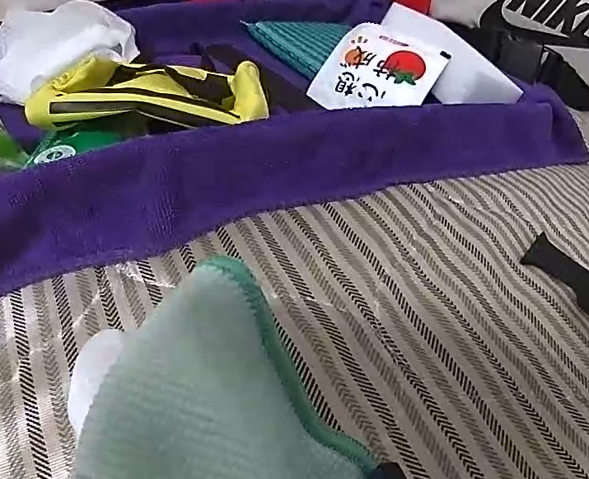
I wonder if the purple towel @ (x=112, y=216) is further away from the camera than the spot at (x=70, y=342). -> Yes.
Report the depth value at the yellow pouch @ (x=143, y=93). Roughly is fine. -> ~8 inches.
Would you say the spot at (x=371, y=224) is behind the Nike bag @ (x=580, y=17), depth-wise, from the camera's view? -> No.
